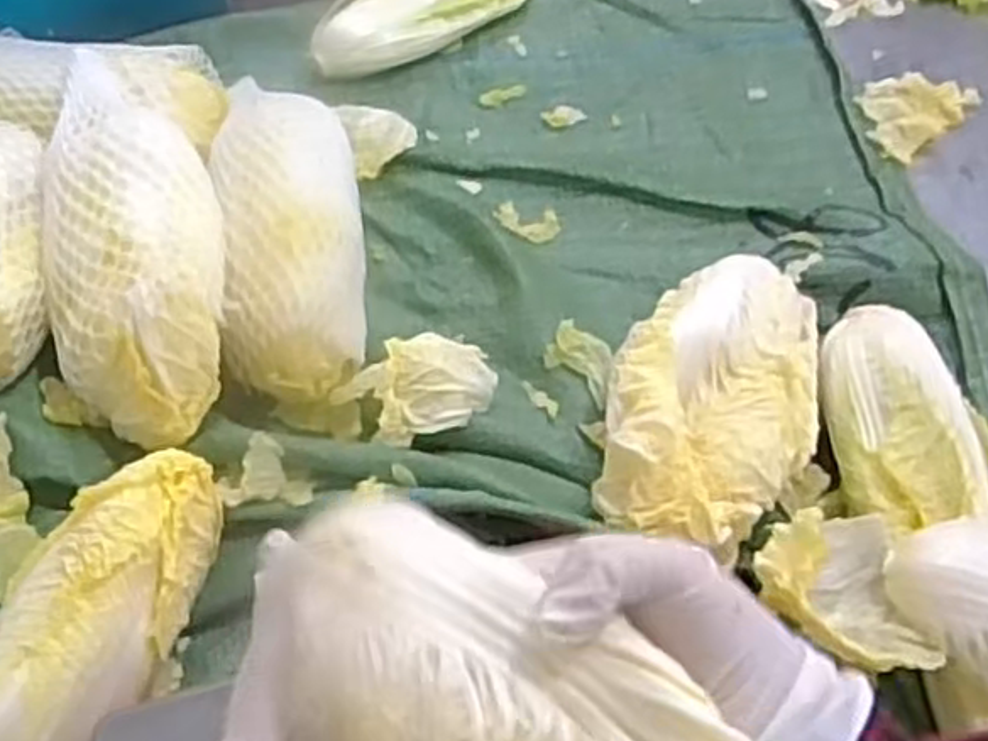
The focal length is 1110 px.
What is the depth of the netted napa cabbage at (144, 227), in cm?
70.8
